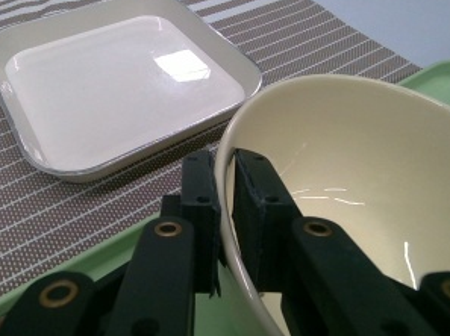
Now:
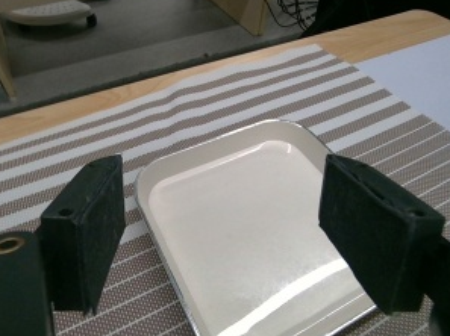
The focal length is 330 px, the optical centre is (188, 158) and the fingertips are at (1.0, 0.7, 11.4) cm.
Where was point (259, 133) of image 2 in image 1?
[131, 7]
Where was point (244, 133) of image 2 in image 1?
[114, 6]
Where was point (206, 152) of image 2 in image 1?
[71, 22]
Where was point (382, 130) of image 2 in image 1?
[257, 6]
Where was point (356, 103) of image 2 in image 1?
out of view
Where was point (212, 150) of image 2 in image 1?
[78, 21]
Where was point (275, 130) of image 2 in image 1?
[147, 5]
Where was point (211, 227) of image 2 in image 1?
[68, 84]
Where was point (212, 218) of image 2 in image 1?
[71, 77]
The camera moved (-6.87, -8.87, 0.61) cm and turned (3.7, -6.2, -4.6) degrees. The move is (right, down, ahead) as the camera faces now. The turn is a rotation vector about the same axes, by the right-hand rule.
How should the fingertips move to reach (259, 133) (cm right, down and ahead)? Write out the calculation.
Match in image 1: (131, 7)
Lens distortion: small
Without the rotation = (131, 7) rotated by (-3.7, 6.2, 4.6) degrees = (179, 31)
Shift in y = 31 - 133 = -102 px
Pixels from centre = 31 - 158 = -127 px
Depth = (focal length * move down - pixels from centre * move ahead) / shift = (330 * (-8.87) - (-127) * 0.61) / (-102) = (-2927.1 - (-77.47)) / (-102) = -2849.63 / (-102) = 27.9 cm
Right of the camera = (x - centre x) * depth / focal length = (259 - 188) * 27.9 / 330 = 6.0 cm
Down from the camera = (y - centre y) * depth / focal length = (133 - 158) * 27.9 / 330 = -2.1 cm
From the fingertips = (right, down, depth) - fingertips = (6.0, -2.1, 27.9) - (1.0, 0.7, 11.4) = (5.0, -2.8, 16.5) cm
Between the fingers? no
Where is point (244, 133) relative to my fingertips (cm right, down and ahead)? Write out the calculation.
Match in image 1: (114, 6)
Lens distortion: small
Without the rotation = (114, 6) rotated by (-3.7, 6.2, 4.6) degrees = (163, 30)
Shift in y = 30 - 133 = -103 px
Pixels from centre = 30 - 158 = -128 px
Depth = (focal length * move down - pixels from centre * move ahead) / shift = (330 * (-8.87) - (-128) * 0.61) / (-103) = (-2927.1 - (-78.08)) / (-103) = -2849.02 / (-103) = 27.7 cm
Right of the camera = (x - centre x) * depth / focal length = (244 - 188) * 27.7 / 330 = 4.7 cm
Down from the camera = (y - centre y) * depth / focal length = (133 - 158) * 27.7 / 330 = -2.1 cm
From the fingertips = (right, down, depth) - fingertips = (4.7, -2.1, 27.7) - (1.0, 0.7, 11.4) = (3.7, -2.8, 16.3) cm
Between the fingers? no
